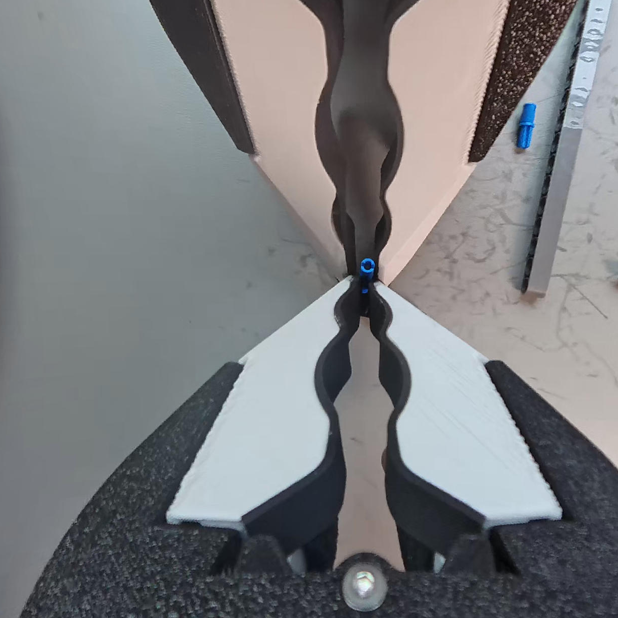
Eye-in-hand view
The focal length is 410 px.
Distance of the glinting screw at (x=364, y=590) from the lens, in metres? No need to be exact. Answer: about 0.05 m
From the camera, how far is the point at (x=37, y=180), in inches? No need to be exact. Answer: about 7 in
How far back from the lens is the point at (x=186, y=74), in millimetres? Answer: about 174 mm
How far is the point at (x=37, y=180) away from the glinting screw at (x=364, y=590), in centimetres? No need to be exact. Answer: about 20 cm
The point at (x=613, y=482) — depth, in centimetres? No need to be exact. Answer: about 6 cm
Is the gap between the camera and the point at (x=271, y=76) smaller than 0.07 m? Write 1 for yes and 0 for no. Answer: 0
